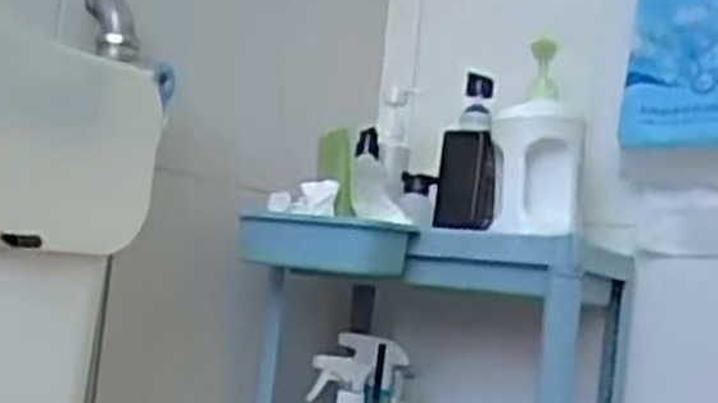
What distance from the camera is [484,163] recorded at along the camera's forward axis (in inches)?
47.39

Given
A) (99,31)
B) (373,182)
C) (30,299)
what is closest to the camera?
(30,299)

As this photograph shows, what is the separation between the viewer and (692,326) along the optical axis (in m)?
1.180

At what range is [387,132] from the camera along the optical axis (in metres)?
1.244

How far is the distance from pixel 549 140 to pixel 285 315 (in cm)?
38.0

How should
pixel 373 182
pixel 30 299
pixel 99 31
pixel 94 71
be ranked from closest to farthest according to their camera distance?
pixel 30 299 → pixel 94 71 → pixel 99 31 → pixel 373 182

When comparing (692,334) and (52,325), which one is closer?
(52,325)

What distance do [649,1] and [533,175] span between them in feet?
0.912

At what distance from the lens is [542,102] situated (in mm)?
1173

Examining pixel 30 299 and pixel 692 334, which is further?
pixel 692 334

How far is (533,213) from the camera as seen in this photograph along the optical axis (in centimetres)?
113.4

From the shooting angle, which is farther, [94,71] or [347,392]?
[347,392]

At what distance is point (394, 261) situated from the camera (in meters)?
1.070

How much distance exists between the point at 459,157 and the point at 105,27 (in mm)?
427

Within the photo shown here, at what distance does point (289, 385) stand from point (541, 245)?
0.364 meters

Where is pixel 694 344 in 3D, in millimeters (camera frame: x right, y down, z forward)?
(381, 163, 1175)

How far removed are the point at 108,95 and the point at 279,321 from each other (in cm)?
45.2

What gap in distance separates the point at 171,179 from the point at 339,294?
0.874ft

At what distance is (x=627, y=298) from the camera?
3.974ft

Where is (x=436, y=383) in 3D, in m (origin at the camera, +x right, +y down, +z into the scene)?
(0.091, 0.215, 1.215)

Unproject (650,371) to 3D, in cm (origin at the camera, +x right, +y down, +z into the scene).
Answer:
(33.4, 19.5, 118.2)

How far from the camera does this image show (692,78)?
1.196 m

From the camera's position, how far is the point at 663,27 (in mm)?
1210
